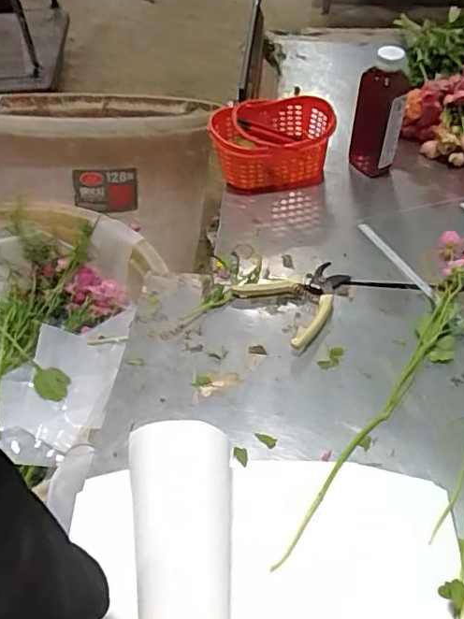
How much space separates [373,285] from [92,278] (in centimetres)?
73.4

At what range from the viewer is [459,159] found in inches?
36.24

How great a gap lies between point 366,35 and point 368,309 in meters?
0.815

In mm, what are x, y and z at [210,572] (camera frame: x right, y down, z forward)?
(-21, 264, 565)

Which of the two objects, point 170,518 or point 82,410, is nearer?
point 170,518

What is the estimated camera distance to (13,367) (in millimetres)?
1218

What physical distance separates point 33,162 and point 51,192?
8.5cm

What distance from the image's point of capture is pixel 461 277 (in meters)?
0.744

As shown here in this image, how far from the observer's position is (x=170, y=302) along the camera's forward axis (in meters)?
0.764

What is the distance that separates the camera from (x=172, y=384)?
67.4cm

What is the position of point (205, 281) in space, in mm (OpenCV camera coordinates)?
(-38, -39, 792)

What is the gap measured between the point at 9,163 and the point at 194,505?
3.364ft

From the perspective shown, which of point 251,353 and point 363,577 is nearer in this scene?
point 363,577

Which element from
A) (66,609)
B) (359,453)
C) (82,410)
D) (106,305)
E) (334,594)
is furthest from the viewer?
(106,305)

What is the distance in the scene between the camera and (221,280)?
79.1cm

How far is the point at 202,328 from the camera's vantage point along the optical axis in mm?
729

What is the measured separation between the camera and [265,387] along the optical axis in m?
0.665

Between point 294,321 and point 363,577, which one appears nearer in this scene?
point 363,577

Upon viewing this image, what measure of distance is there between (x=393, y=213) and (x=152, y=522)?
1.946ft

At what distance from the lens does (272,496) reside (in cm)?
58.3

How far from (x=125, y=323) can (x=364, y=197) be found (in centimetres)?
63.1

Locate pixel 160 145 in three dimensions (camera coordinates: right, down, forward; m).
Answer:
(-0.166, -0.381, 1.294)

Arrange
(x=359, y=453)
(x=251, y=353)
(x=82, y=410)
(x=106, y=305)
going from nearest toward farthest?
(x=359, y=453) → (x=251, y=353) → (x=82, y=410) → (x=106, y=305)
